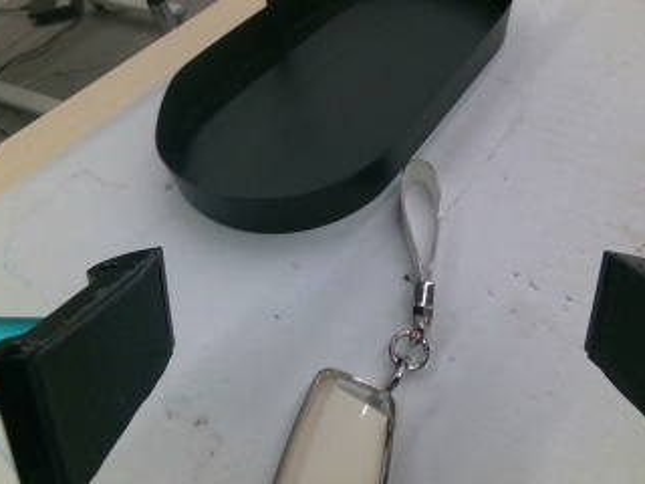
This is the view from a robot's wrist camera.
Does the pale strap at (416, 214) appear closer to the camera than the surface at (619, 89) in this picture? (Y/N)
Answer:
Y
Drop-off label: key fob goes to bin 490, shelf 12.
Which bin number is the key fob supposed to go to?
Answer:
The key fob should go to bin 490.
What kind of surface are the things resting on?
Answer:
They are resting on a white, slightly scuffed tabletop with a light wood-coloured edge.
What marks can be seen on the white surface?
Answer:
Small dark specks, smudges and faint lines.
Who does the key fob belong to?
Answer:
Can't tell from the photo.
